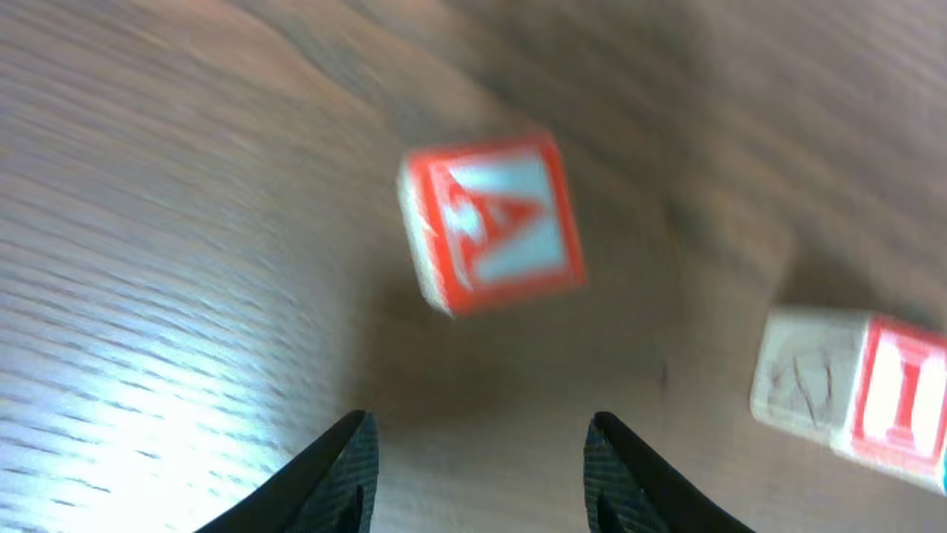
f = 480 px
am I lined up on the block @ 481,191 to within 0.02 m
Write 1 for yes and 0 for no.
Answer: 0
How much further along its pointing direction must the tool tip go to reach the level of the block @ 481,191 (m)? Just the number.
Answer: 0.019
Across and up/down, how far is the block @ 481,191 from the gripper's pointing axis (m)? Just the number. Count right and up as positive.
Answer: (0.002, 0.044)
